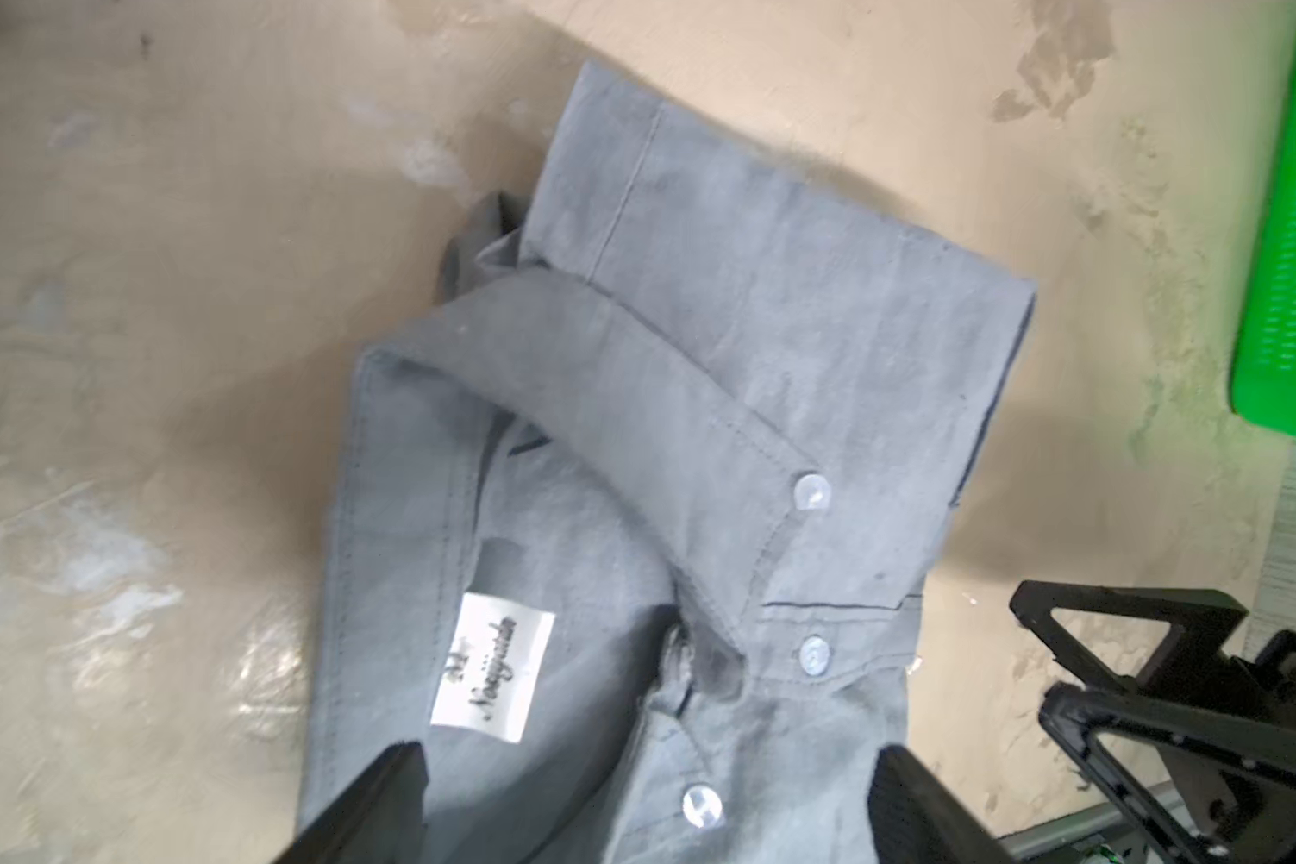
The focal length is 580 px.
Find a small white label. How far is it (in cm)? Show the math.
Location: (492, 663)
Opposite edges: (476, 730), (510, 600)
Apparent size = √((510 - 476)² + (730 - 600)²) = 134 px
True size ≈ 3.4 cm
Distance from the camera = focal length · true size / apparent size = 580 · 3.4 / 134 = 14.7 cm
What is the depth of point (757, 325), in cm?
16.5
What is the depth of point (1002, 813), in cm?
36.4
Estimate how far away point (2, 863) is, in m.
0.136
